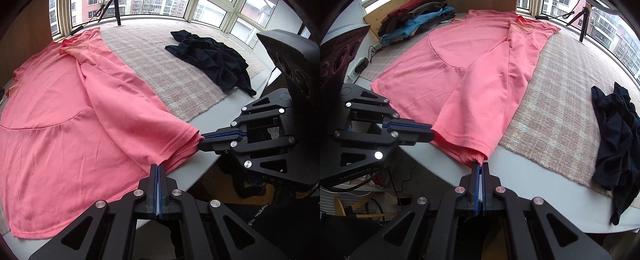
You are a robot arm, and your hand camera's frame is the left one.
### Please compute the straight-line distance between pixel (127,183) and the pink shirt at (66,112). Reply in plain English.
Roughly 14.1 cm in a straight line.

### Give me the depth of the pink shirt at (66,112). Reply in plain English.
Estimated at 15.0 cm.

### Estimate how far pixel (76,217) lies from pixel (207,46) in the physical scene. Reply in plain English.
Somewhere around 44.8 cm.

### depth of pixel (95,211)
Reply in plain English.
About 5.4 cm from the camera.

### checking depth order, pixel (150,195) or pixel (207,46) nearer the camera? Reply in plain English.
Pixel (150,195) is the nearer one.

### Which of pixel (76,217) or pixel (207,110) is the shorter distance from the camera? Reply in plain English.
The nearer one is pixel (76,217).

